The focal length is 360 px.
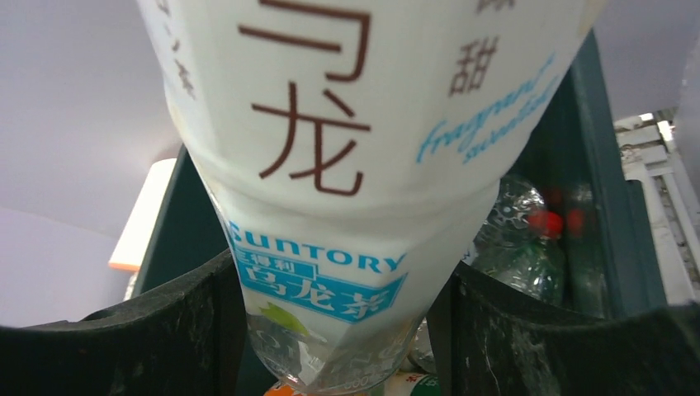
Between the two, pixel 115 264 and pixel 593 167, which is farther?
pixel 115 264

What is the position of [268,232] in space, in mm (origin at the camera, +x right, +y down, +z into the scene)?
(-16, 6, 70)

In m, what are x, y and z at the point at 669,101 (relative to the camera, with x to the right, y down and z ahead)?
(0.375, -0.117, 0.419)

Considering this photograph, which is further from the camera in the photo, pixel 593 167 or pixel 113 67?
pixel 113 67

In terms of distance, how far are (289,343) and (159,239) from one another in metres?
0.23

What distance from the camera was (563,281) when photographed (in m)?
0.33

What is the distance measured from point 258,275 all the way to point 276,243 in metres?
0.02

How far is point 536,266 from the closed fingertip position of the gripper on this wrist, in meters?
0.26

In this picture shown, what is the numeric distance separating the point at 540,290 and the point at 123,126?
1.819 ft

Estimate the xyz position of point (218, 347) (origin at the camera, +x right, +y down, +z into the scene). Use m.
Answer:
(-0.039, 0.043, 0.103)

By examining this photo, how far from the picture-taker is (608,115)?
0.14 meters

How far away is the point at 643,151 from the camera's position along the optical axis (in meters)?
0.43

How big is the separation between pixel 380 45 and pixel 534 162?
0.928ft

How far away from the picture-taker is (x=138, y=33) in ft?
1.15

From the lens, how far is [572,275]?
0.32m

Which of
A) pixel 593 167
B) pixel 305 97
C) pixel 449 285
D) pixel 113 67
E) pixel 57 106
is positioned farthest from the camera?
pixel 57 106

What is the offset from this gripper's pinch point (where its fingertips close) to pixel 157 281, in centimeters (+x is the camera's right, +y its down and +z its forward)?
(-14.9, 4.7, 13.5)

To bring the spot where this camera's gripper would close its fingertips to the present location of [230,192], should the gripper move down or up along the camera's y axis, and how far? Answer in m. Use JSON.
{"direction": "up", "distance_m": 0.020}

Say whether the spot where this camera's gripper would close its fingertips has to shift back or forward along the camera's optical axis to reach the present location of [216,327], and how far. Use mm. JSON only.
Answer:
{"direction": "back", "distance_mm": 47}

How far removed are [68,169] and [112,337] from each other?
730mm

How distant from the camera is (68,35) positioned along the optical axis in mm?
354

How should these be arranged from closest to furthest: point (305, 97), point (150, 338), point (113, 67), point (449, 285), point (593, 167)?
point (305, 97) < point (150, 338) < point (449, 285) < point (593, 167) < point (113, 67)

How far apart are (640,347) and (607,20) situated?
0.40 m

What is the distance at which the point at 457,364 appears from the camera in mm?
97

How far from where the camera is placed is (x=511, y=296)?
0.09 metres

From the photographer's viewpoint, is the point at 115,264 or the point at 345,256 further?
the point at 115,264

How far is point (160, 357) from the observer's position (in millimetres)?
72
